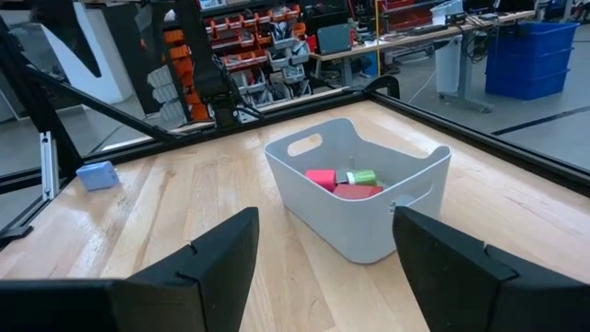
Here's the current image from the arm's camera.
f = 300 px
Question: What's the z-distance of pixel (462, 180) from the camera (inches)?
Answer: Around 15.0 inches

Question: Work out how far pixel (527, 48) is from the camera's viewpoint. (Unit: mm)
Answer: Around 2627 millimetres

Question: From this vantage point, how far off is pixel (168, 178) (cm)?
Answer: Around 56.5 centimetres

